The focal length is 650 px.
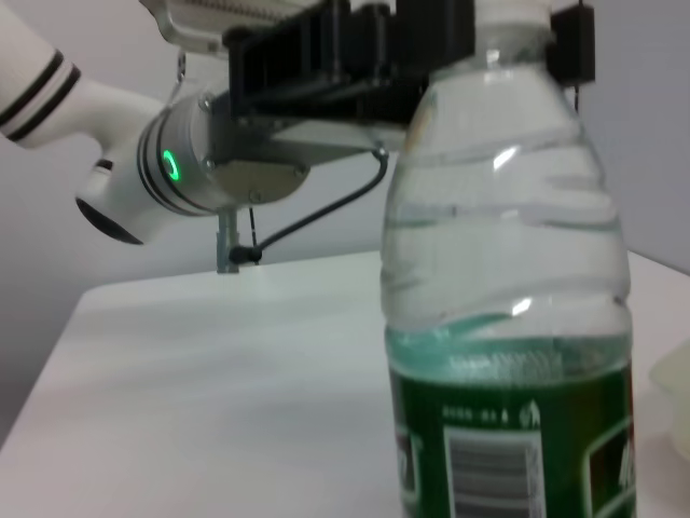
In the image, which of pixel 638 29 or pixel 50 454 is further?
pixel 638 29

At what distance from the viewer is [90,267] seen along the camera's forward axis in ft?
2.443

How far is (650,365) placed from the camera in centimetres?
47.8

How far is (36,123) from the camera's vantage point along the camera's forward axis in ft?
1.079

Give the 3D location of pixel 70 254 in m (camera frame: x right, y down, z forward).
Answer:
(-0.314, -0.007, 0.735)

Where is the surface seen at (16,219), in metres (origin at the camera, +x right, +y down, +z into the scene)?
(-0.362, -0.044, 0.711)

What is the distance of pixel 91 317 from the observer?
0.639m

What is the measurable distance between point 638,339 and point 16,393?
0.670 metres

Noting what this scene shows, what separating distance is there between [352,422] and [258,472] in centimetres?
7.3

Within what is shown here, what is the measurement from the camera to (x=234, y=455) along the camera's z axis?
394 millimetres

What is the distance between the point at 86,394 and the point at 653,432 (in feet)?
1.268

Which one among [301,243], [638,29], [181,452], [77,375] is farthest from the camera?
[301,243]

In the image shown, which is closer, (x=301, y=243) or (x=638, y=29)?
(x=638, y=29)

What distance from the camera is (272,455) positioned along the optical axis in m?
0.391

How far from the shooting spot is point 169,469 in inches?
15.16

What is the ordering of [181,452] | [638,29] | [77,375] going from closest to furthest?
1. [181,452]
2. [77,375]
3. [638,29]

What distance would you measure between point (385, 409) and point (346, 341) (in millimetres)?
117

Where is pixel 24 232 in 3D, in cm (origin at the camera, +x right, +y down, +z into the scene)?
(-35.6, -3.0, 71.7)

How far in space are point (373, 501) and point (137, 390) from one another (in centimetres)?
22.5

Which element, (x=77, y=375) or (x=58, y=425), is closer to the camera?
(x=58, y=425)

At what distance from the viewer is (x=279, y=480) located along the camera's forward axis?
0.367 meters

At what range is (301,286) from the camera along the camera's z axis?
692 millimetres

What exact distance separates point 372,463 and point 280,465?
53 millimetres
